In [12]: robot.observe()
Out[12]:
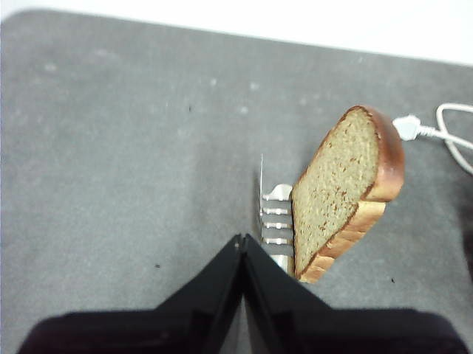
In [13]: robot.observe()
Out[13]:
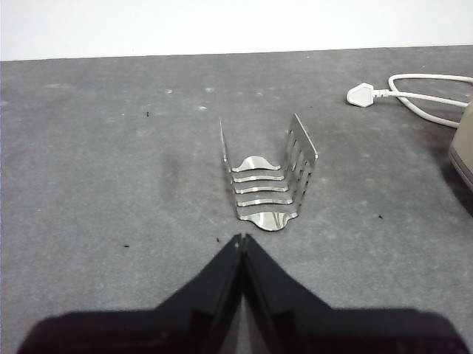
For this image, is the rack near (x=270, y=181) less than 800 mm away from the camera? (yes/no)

Yes.

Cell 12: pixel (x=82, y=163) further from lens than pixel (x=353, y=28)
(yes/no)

No.

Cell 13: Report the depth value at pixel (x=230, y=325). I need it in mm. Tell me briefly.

100 mm from the camera.

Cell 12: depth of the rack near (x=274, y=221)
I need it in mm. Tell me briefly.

Looks like 347 mm.

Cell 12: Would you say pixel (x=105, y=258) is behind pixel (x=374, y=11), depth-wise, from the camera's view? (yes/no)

No.

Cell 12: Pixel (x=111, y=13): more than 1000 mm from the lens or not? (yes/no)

No.

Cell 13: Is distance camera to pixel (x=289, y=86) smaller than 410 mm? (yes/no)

No.

